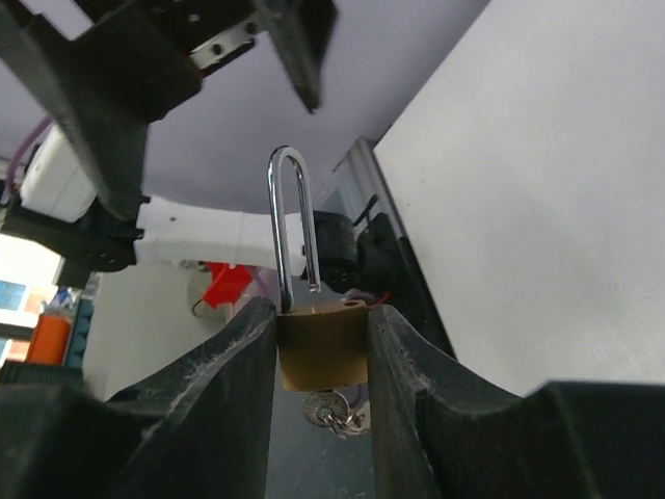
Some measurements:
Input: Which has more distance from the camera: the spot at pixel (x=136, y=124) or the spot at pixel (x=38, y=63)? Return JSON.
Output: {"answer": "spot at pixel (x=136, y=124)"}
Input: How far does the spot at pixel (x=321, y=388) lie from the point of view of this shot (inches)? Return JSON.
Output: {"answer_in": 5.8}
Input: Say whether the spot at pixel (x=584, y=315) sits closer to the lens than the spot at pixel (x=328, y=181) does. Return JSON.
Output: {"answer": true}
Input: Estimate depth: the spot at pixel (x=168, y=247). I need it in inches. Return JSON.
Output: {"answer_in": 20.0}
